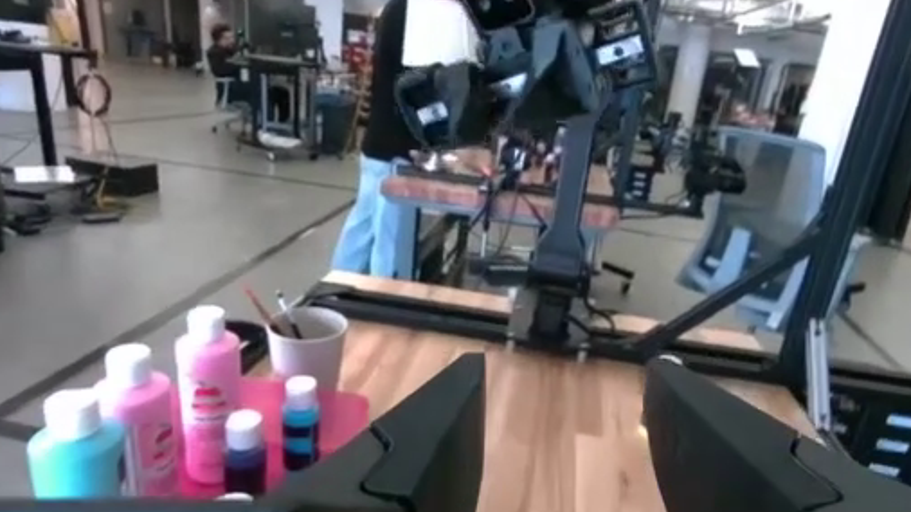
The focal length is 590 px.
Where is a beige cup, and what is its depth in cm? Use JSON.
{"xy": [306, 356], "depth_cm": 59.4}
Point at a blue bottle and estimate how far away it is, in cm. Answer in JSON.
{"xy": [74, 449], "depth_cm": 35.5}
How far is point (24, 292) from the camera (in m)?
2.68
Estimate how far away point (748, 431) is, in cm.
7.5
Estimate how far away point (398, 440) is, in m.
0.07
